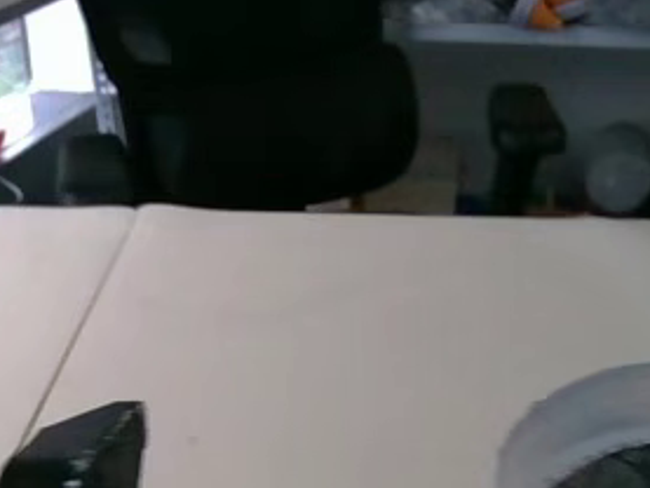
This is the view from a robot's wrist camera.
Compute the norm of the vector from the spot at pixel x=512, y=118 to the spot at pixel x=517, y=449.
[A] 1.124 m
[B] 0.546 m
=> [A] 1.124 m
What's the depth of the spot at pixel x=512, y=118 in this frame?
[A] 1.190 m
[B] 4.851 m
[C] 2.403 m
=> [A] 1.190 m
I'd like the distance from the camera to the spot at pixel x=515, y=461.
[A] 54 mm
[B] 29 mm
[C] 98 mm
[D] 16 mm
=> [C] 98 mm
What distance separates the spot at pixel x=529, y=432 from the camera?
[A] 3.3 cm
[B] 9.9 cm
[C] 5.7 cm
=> [B] 9.9 cm
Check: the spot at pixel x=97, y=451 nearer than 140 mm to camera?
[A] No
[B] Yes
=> [B] Yes
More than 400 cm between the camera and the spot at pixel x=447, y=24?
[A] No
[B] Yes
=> [A] No
